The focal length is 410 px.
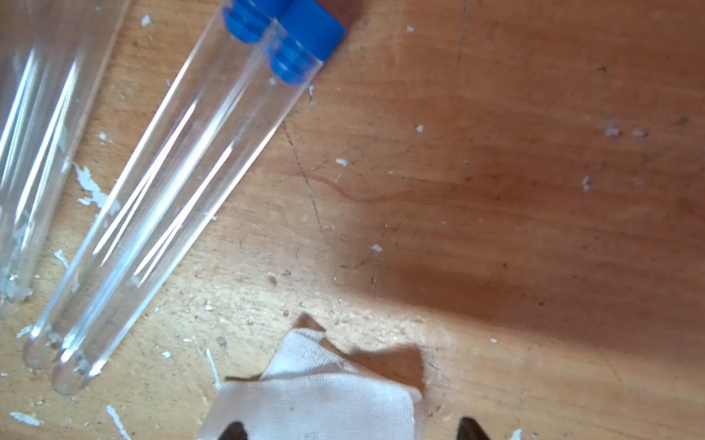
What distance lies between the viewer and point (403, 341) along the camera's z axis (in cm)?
13.5

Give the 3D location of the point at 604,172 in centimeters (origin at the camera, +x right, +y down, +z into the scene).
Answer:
(6.9, -1.2, 11.2)

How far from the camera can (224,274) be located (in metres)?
0.143

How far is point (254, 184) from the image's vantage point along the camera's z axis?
13.3cm

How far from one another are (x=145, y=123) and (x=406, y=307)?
0.103 meters

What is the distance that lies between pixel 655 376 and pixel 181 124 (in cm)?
16.2

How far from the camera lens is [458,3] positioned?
0.362ft

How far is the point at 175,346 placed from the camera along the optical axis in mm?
154

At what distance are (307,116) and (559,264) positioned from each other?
8.5cm

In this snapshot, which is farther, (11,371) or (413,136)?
(11,371)

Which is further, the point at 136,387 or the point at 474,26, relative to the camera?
the point at 136,387

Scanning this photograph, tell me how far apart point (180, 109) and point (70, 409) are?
0.420 feet

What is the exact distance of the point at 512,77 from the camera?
4.40 inches

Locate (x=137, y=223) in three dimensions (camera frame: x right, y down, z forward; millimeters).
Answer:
(-76, 1, 146)

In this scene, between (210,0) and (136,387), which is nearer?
(210,0)

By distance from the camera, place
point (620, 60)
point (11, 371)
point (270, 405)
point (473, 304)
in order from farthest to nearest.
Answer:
1. point (11, 371)
2. point (270, 405)
3. point (473, 304)
4. point (620, 60)

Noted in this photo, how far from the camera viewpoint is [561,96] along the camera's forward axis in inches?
4.34

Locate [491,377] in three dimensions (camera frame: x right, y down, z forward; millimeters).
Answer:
(44, 46, 132)

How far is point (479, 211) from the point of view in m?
0.121

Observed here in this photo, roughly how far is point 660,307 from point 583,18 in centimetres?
7.8

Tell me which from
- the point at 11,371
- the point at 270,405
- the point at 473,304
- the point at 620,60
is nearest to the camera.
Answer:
the point at 620,60

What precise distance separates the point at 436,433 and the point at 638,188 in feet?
0.309

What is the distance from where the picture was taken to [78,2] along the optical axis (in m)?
0.132
